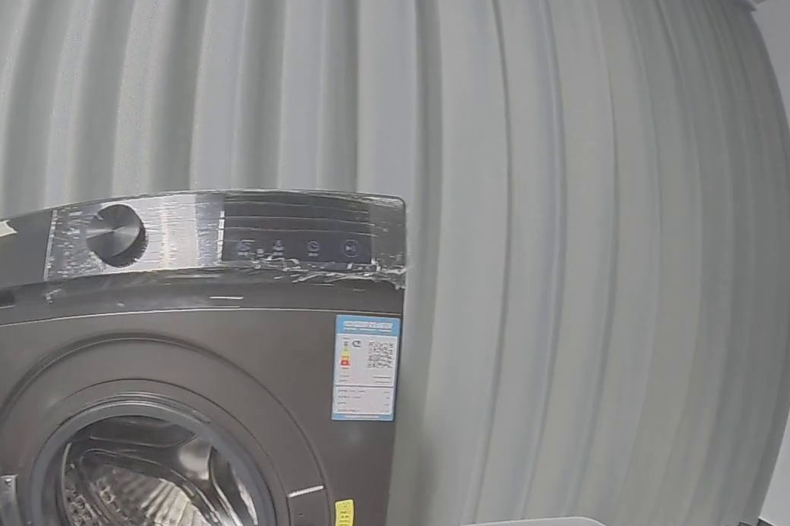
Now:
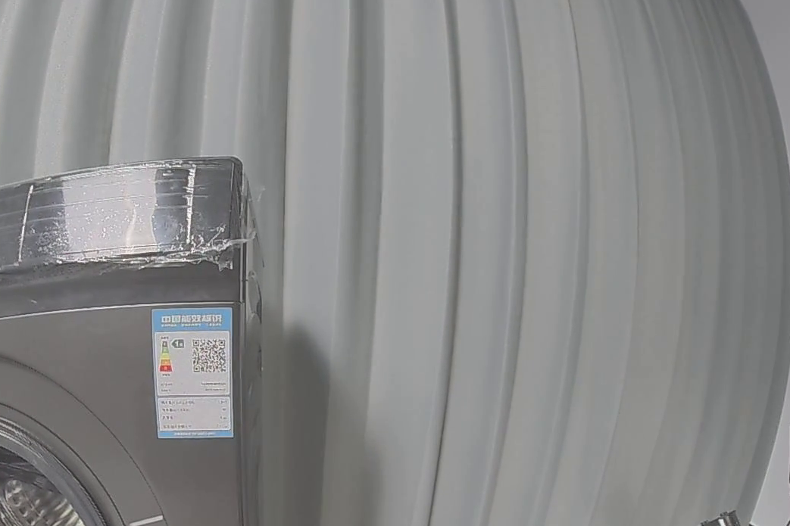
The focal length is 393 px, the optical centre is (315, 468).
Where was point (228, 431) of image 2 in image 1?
[389, 416]
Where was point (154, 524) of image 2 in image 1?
[315, 492]
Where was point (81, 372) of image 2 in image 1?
[267, 362]
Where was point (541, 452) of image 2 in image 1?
[575, 447]
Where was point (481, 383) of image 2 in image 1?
[525, 384]
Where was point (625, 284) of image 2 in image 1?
[649, 297]
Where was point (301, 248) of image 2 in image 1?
hidden
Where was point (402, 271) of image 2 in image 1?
[459, 282]
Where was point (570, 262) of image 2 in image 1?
[603, 277]
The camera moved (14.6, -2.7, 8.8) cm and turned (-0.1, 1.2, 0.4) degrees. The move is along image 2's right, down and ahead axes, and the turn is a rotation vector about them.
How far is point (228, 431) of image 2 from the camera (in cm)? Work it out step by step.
Match in image 1: (389, 416)
Lens distortion: small
Corrected for the turn = (389, 416) rotated by (0.1, -1.2, -0.4) degrees = (380, 415)
Shift in x = 380 - 228 = 152 px
Pixels from centre = 380 - 315 = 65 px
Depth = (focal length * move right - pixels from centre * move ahead) / shift = (393 * 14.6 - 65 * 8.8) / 152 = (5737.8 - 572) / 152 = 5165.8 / 152 = 34.0 cm
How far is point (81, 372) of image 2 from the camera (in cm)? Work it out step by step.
Match in image 1: (267, 362)
Lens distortion: too large to triangulate
Estimated depth: about 30.8 cm
